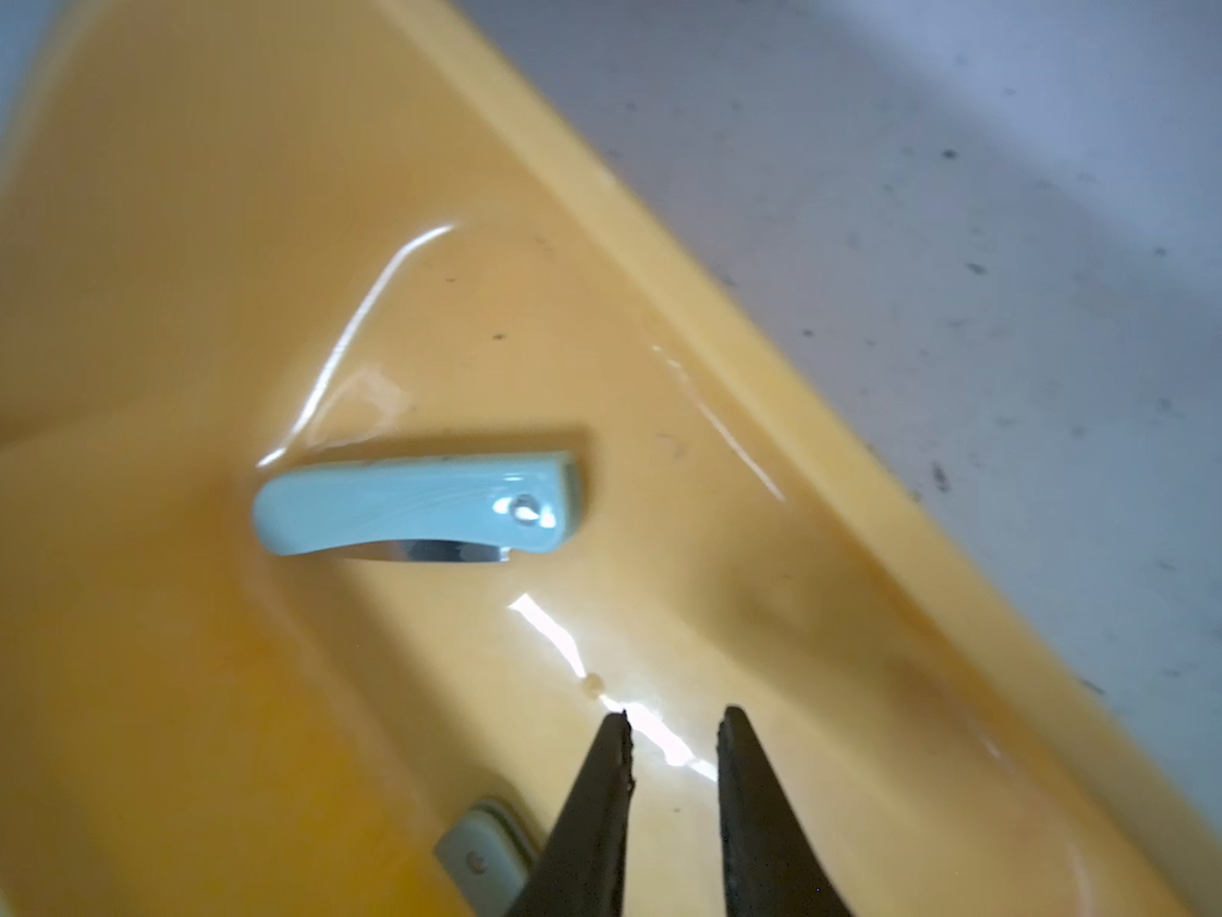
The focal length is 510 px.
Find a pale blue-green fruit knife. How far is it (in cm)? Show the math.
Pixel: (457, 507)
Endpoints: (415, 458), (418, 560)
Span in the image = √((418 − 415)² + (560 − 458)²) = 102 px
Real span ≈ 2.6 cm
Depth = focal length × real span ÷ span in the image = 510 × 2.6 ÷ 102 = 13.0 cm
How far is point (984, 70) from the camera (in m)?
0.097
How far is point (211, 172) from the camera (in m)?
0.084
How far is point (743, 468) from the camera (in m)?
0.114
